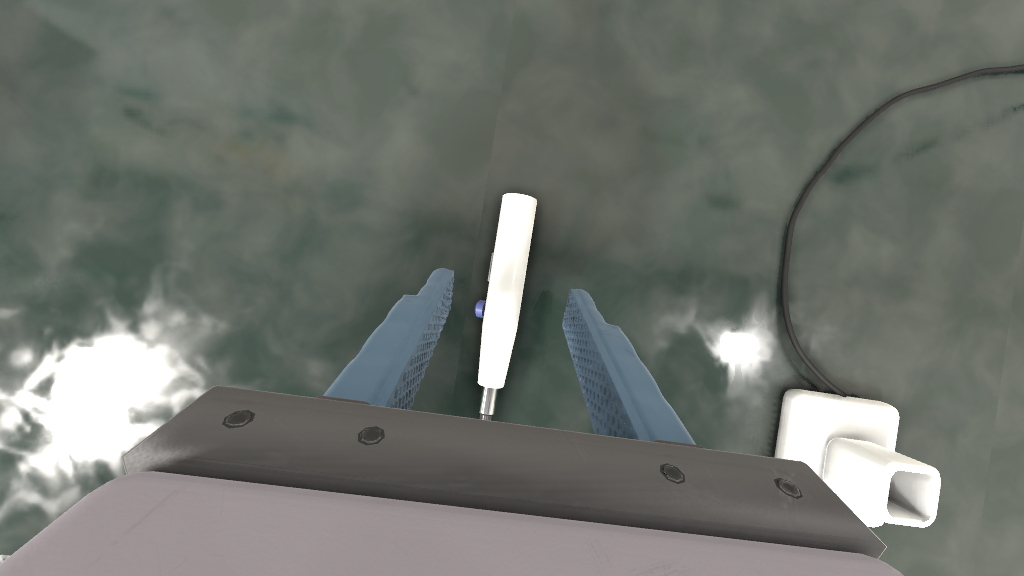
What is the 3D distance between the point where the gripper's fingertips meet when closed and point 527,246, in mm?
51

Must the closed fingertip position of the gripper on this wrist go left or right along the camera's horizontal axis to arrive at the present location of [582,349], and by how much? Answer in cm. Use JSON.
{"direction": "right", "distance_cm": 3.2}

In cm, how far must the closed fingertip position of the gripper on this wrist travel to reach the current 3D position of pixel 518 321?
5.7

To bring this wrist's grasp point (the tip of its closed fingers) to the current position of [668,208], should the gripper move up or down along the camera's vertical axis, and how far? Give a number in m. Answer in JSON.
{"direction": "up", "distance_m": 0.065}

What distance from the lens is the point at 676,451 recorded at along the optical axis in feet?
0.253

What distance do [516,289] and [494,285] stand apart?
0.049 feet

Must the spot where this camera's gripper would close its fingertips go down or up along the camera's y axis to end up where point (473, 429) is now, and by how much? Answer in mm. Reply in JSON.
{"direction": "down", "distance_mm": 23}

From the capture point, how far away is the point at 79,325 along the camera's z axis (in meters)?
0.246

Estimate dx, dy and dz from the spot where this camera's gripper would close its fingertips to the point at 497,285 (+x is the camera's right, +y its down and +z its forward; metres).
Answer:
(-0.008, -0.008, 0.031)

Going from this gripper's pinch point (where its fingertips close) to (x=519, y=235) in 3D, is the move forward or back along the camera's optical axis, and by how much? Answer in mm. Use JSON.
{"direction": "forward", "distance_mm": 31}

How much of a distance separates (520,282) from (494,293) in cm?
1.9

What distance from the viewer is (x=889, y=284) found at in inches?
10.94

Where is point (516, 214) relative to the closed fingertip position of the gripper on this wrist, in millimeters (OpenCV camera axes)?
(4, -55, 30)

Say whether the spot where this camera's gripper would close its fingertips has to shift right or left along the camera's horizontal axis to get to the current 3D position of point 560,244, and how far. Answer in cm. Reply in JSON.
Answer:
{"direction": "right", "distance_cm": 3.7}

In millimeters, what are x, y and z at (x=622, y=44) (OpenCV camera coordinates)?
(82, -180, 267)

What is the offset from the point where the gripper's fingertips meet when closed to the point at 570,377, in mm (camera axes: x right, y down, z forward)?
(44, 59, 56)

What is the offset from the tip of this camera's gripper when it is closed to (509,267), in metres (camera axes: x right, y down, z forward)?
(0.000, -0.020, 0.030)

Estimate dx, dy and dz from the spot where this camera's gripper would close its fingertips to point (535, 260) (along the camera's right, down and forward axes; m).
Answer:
(0.018, -0.026, 0.055)

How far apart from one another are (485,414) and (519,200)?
145 mm

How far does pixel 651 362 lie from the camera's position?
267mm
